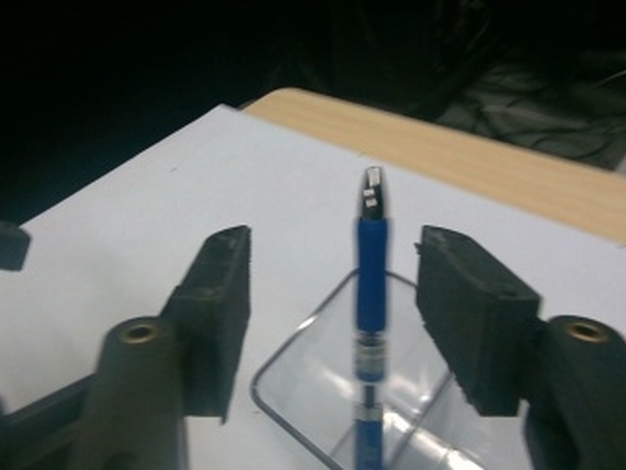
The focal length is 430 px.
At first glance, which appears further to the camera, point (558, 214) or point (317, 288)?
point (558, 214)

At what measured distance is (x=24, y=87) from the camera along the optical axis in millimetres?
642

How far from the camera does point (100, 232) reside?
1.115 ft

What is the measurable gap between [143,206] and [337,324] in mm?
207

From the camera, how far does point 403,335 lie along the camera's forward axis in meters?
0.238

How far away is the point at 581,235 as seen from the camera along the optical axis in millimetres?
271

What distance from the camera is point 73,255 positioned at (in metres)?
0.323

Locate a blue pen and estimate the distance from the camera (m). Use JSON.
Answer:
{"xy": [370, 294], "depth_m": 0.135}

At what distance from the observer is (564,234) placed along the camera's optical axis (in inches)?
10.82

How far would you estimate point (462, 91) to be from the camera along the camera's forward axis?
1.646m

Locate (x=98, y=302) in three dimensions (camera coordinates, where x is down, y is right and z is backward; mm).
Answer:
(46, -148, -285)

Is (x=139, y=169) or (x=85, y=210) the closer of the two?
(x=85, y=210)

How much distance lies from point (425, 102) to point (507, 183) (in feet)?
4.139

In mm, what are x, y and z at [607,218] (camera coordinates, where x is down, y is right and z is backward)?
(-11, 203, -299)

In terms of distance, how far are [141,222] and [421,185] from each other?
226 mm

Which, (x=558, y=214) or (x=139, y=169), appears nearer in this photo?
(x=558, y=214)

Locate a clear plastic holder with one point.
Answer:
(323,402)

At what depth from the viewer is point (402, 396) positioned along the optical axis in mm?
213

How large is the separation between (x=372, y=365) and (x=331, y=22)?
151.3 cm
